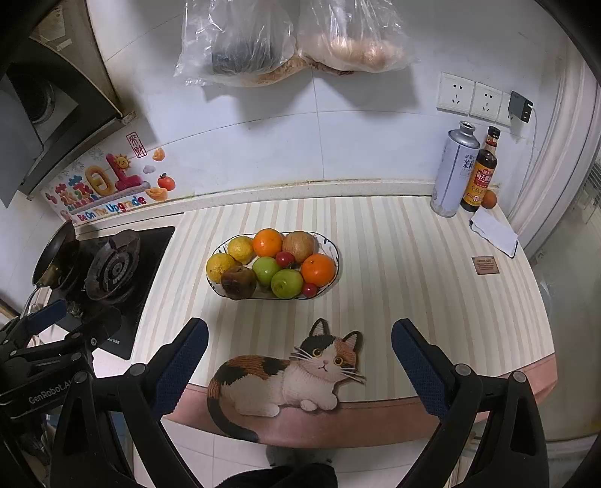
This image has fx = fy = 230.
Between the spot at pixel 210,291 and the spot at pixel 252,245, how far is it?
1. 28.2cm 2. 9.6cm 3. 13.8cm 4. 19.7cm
3
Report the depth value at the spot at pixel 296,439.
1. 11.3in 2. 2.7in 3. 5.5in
1
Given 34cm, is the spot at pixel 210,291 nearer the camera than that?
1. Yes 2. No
2
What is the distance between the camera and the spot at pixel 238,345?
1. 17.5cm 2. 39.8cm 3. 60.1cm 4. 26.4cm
2
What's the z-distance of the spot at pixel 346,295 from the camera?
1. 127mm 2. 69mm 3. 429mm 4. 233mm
3
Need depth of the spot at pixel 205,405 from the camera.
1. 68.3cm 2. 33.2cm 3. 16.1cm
2
